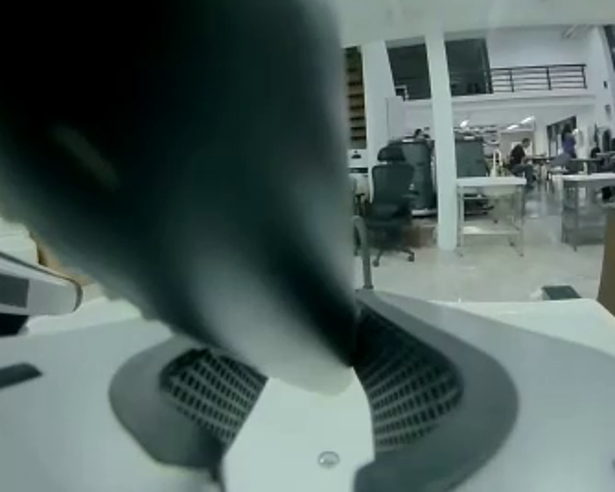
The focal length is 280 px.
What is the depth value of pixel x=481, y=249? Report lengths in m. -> ~2.993 m
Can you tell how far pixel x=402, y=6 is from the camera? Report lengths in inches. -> ~87.5 in
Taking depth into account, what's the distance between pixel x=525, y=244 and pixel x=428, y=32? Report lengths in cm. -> ~287.5 cm
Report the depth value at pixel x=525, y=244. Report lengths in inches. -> ~115.0 in
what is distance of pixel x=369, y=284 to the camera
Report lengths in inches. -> ~35.0 in
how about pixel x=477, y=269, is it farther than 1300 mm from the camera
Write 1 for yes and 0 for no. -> 1
